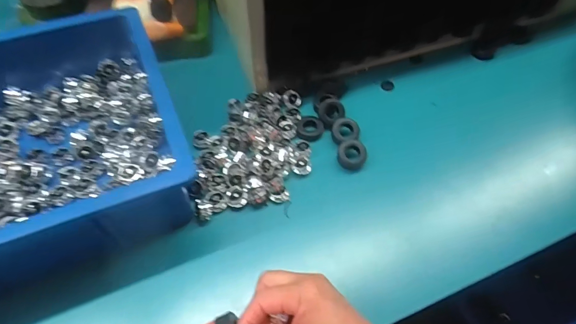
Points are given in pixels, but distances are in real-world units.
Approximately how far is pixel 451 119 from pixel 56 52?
61.0cm

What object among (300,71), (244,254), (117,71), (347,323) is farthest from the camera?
(300,71)

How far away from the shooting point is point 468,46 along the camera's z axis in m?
0.677

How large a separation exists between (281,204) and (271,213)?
0.017m

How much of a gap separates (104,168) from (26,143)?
141mm

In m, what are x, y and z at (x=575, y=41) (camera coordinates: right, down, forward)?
(0.586, -0.245, 0.732)

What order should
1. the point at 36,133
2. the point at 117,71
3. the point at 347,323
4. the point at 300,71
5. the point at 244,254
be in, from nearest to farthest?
the point at 347,323 → the point at 244,254 → the point at 36,133 → the point at 117,71 → the point at 300,71

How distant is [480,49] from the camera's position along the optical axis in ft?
2.198

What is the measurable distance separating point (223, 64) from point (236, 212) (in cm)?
30.9

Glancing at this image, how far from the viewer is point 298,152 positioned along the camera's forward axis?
49.2cm

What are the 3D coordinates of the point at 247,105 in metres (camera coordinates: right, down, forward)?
(-0.061, -0.084, 0.536)

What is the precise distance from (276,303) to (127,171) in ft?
0.794

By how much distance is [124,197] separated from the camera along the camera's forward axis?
33.8cm

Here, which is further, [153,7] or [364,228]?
[153,7]

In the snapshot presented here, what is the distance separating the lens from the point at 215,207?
1.438 feet

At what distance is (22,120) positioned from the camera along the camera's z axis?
1.647ft

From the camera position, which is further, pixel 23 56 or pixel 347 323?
pixel 23 56

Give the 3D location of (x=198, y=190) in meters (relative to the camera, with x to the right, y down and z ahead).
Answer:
(-0.111, 0.036, 0.443)

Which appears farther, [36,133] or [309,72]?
[309,72]

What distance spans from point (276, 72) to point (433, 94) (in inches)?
10.44

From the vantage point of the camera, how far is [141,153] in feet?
1.494

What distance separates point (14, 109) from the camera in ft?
1.663

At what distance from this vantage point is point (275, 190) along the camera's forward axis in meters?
0.446
